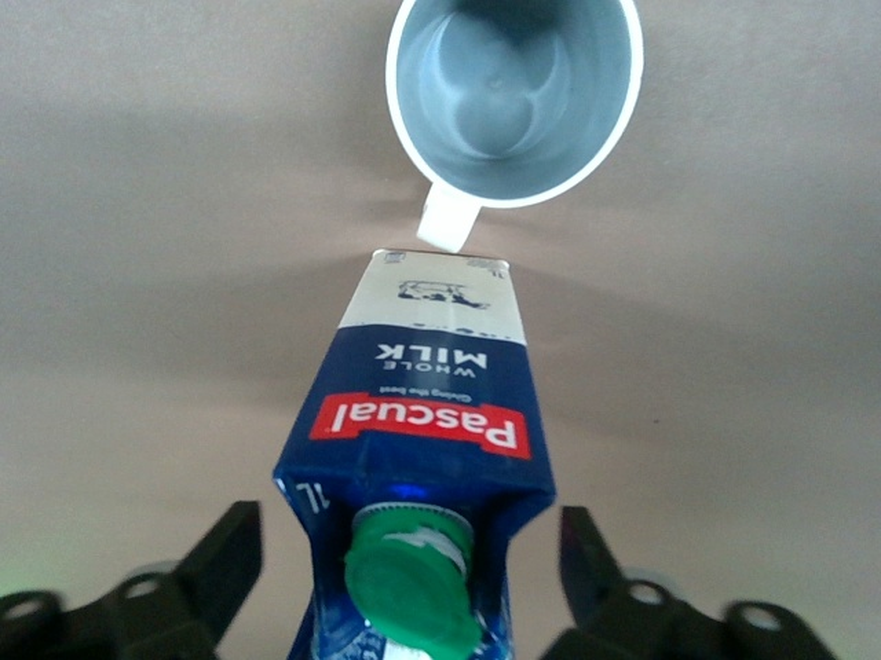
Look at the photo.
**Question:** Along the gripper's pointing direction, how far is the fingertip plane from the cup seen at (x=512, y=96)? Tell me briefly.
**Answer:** The cup seen at (x=512, y=96) is 0.100 metres ahead.

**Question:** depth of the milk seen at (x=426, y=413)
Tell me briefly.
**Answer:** It's roughly 0.141 metres from the lens.

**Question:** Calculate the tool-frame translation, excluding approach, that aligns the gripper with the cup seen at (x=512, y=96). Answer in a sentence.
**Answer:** Move the gripper 0.042 metres to the right and 0.167 metres up.

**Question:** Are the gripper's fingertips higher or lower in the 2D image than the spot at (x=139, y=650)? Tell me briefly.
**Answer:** In the 2D image, the gripper's fingertips appear higher than the spot at (x=139, y=650).

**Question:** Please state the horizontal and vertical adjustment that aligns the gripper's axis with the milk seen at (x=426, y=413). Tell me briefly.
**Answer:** It needs 0.005 metres to the right and 0.044 metres up.

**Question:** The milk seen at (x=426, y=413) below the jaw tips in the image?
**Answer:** No.

